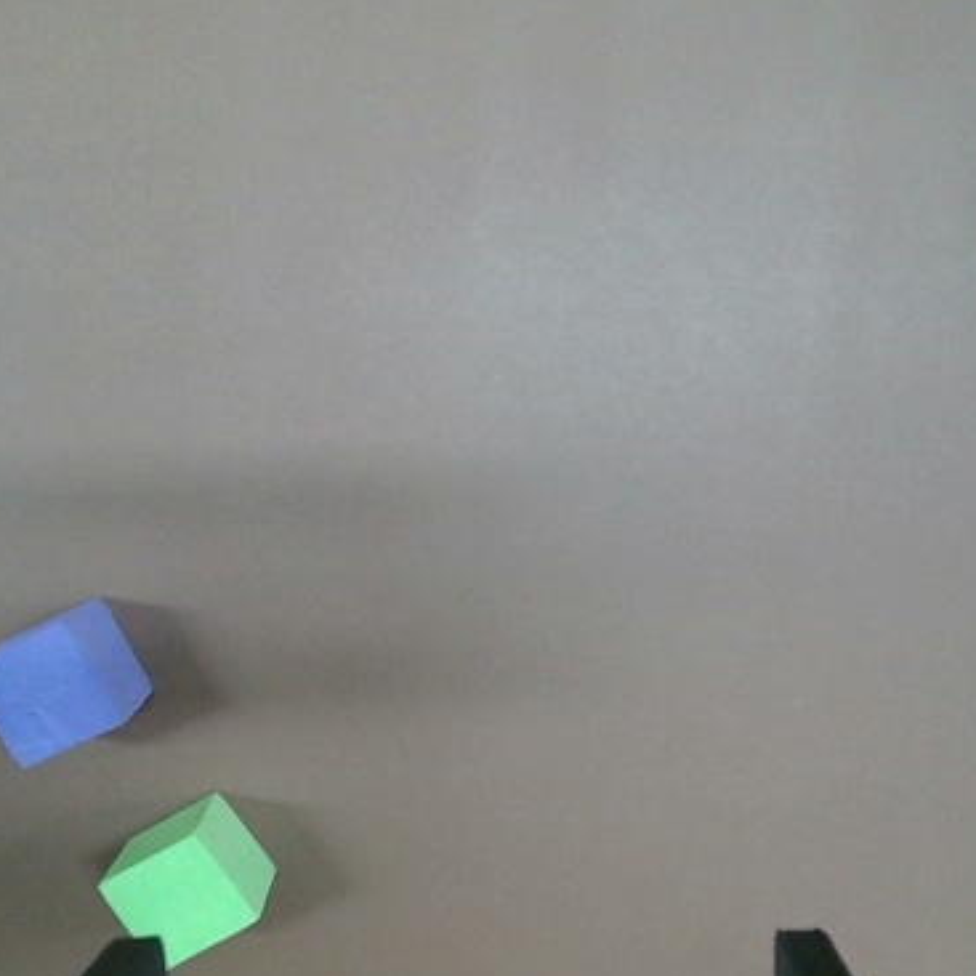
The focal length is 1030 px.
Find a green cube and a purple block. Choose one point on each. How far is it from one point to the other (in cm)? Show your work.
Green cube: at (187, 878), depth ~ 53.3 cm
Purple block: at (57, 679), depth ~ 50.9 cm
Gap in the image plane ~ 12.0 cm
Depth gap = 53.3 - 50.9 = 2.4 cm
Total distance = sqrt(gap in the image plane**2 + depth gap**2) = sqrt(12.0**2 + 2.4**2) = 12.2 cm
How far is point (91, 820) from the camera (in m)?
0.586
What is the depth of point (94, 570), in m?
0.558
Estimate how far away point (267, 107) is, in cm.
52.0
